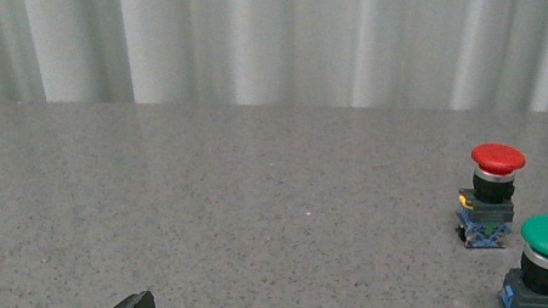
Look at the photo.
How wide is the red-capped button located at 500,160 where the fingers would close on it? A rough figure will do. about 4 cm
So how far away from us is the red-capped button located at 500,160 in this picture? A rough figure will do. about 35 cm
